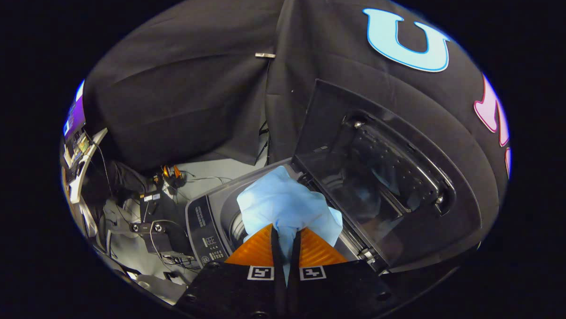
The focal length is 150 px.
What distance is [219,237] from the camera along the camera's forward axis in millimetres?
247

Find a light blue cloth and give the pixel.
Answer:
(284, 209)

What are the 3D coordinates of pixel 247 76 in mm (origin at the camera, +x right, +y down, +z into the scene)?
(-198, -516, 713)

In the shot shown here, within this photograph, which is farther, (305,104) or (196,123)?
(196,123)

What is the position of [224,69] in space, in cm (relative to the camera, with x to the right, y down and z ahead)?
(-30.5, -53.2, 62.7)

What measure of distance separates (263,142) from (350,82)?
2.644 feet

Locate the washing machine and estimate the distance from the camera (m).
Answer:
[209, 223], 0.263 m

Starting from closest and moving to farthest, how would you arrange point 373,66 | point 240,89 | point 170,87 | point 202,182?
point 373,66 → point 170,87 → point 240,89 → point 202,182

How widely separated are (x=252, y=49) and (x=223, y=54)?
0.513 ft

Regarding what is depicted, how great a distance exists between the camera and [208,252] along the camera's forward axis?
21.5 centimetres

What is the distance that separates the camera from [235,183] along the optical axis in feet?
1.072

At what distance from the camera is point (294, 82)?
72.1cm

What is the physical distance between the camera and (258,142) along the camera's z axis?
1.135 metres

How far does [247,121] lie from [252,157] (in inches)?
13.54

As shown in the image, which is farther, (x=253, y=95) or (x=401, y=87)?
(x=253, y=95)

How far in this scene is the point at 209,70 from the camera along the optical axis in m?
0.590

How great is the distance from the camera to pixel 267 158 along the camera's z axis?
1.171m

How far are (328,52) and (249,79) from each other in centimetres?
45.0

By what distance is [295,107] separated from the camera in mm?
804
